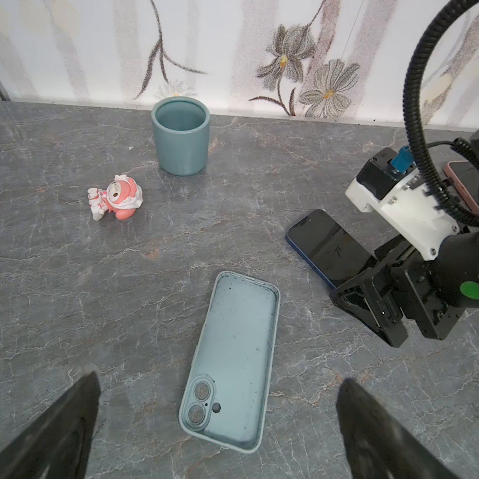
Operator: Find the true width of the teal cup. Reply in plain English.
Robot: A grasp on the teal cup requires a jaw opening of about 0.071 metres.
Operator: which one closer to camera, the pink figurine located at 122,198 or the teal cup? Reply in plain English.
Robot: In this photo, of the pink figurine located at 122,198 and the teal cup, the one closer to the camera is the pink figurine.
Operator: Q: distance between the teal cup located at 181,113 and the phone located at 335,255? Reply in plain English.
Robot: A string stretched from the teal cup located at 181,113 to the phone located at 335,255 would measure 0.272 metres.
